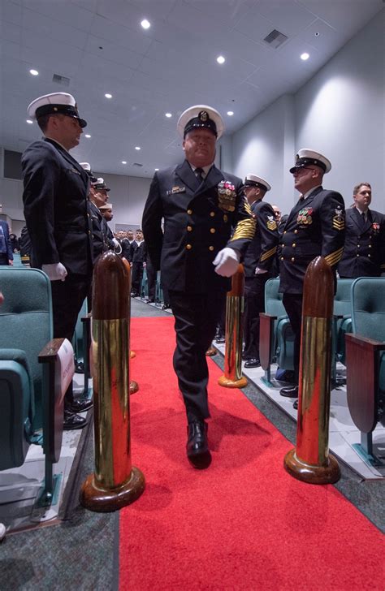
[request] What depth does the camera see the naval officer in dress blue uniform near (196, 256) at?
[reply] approx. 1.92 m
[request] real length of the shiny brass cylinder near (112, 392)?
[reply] approx. 1.00 m
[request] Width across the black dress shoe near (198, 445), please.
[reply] approx. 0.10 m
